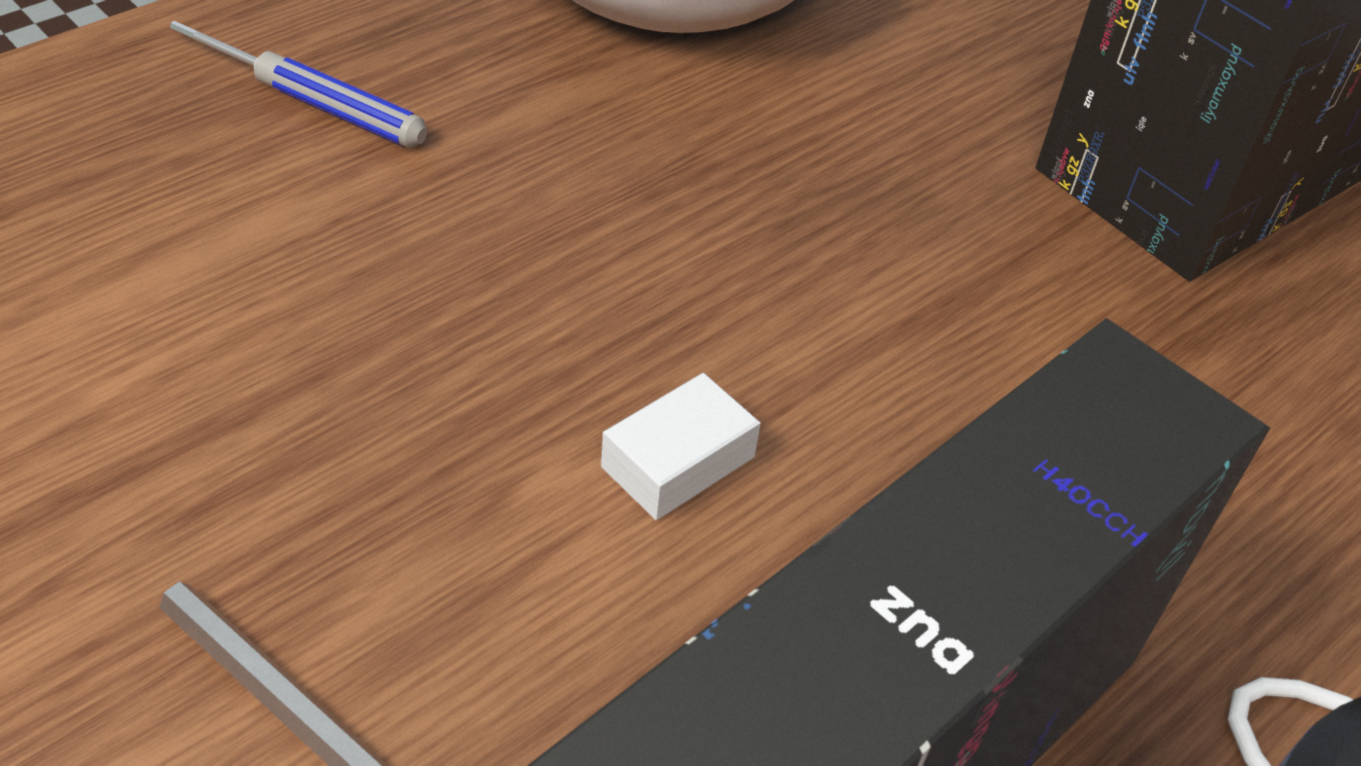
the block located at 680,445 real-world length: 4 centimetres
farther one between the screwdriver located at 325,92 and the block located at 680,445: the screwdriver
